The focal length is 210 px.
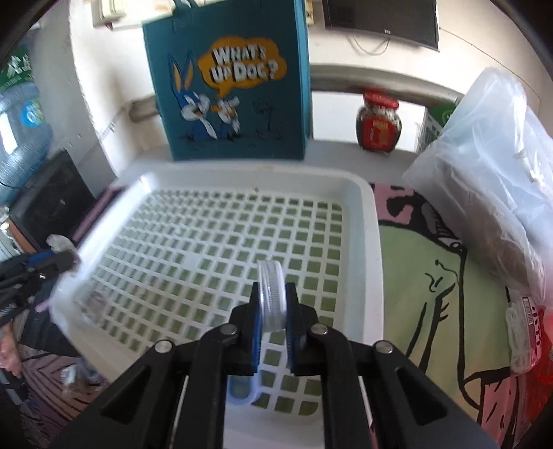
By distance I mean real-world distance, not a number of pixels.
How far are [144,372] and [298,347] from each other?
0.06 metres

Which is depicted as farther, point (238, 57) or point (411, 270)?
point (238, 57)

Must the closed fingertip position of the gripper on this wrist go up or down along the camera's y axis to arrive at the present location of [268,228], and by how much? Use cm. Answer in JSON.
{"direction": "up", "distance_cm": 4.1}

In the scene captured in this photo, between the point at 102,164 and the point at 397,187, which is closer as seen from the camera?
the point at 397,187

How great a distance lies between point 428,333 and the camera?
12.4cm

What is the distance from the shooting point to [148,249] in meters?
0.20

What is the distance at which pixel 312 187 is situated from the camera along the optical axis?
0.739 feet

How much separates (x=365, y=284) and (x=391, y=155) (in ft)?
0.96

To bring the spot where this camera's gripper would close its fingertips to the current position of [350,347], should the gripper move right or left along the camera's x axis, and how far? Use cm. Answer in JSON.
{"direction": "right", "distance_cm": 2.6}

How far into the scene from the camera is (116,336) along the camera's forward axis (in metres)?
0.13

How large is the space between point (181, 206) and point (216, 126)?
0.541 feet

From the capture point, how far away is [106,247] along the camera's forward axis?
208mm

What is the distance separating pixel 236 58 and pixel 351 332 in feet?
1.17

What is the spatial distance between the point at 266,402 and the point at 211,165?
0.845ft

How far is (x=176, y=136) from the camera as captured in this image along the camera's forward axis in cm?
33.1

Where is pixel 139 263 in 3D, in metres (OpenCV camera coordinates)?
(-0.141, 0.031, 0.189)

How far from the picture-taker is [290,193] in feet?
0.77

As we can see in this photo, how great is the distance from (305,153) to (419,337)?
0.30 m

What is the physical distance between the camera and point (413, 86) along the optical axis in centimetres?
25.6

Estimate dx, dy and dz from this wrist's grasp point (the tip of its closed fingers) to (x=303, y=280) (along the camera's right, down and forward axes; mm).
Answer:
(22, 1, 34)

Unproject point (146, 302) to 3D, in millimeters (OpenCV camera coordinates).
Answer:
(-113, 62, 158)

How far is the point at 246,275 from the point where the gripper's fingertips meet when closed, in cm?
4.8

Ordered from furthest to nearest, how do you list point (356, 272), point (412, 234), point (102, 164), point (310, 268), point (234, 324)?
point (102, 164)
point (412, 234)
point (310, 268)
point (356, 272)
point (234, 324)

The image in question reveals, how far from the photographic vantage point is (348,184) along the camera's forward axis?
0.686 ft

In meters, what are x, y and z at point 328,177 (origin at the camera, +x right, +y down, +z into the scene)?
(0.059, -0.060, 0.216)

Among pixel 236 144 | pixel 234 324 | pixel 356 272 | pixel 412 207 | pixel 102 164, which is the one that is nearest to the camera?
pixel 234 324
